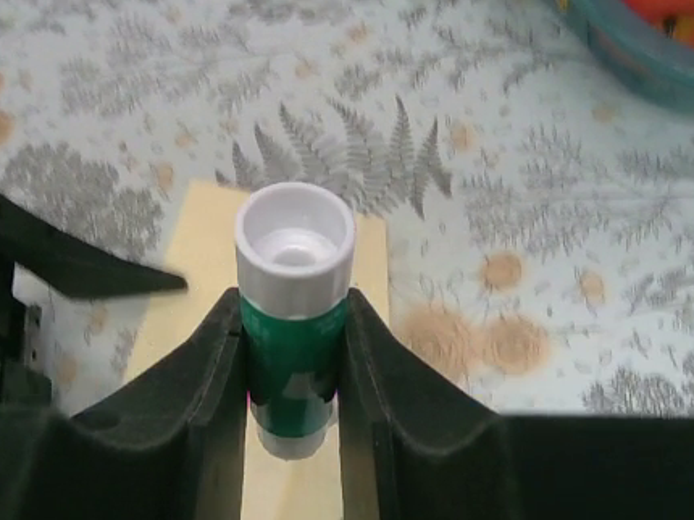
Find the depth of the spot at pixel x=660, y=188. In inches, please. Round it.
14 in

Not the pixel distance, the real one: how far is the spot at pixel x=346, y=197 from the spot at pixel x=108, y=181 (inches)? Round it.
6 in

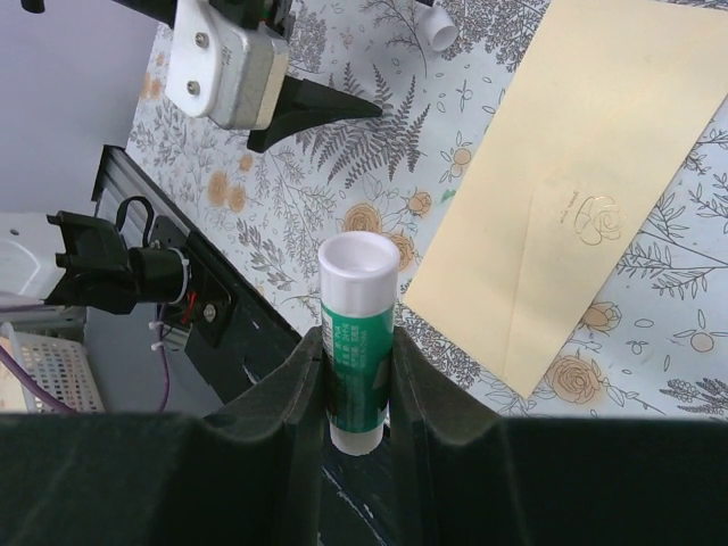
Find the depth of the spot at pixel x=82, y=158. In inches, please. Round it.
26 in

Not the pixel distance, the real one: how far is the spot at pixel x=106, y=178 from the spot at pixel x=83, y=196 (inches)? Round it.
2 in

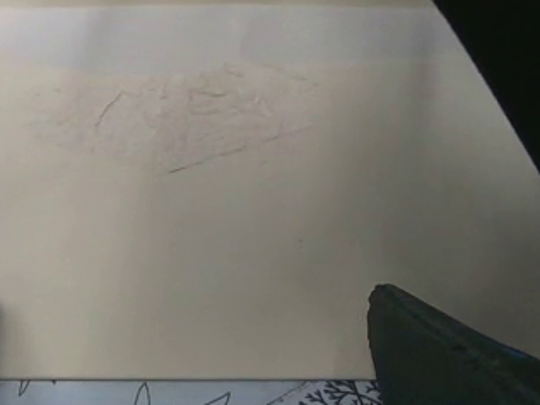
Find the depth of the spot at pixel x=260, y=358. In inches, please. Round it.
6 in

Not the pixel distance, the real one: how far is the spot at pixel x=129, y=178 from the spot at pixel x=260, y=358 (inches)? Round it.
2 in

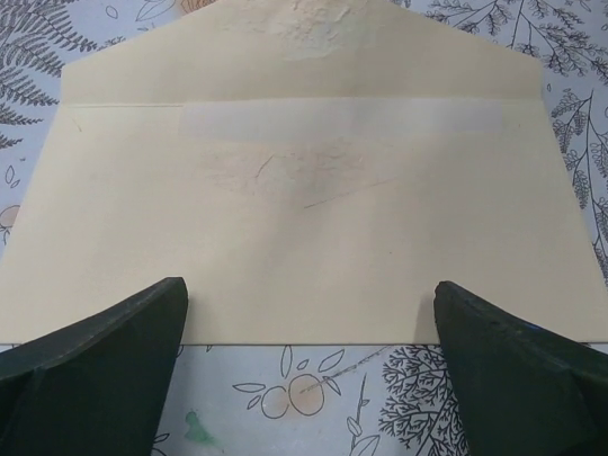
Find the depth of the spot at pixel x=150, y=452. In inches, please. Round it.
5 in

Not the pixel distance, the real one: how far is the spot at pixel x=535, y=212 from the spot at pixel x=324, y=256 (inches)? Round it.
3 in

